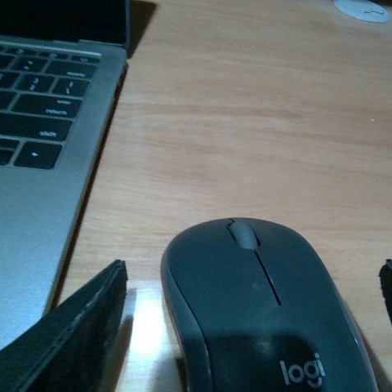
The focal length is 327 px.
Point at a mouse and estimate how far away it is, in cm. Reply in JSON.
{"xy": [265, 322], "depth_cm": 9.0}
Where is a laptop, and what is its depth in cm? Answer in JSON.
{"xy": [18, 155], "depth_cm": 14.6}
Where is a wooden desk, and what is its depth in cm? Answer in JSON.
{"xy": [305, 138], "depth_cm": 21.0}
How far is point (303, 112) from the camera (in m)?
0.229
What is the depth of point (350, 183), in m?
0.187
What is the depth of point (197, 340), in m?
0.088
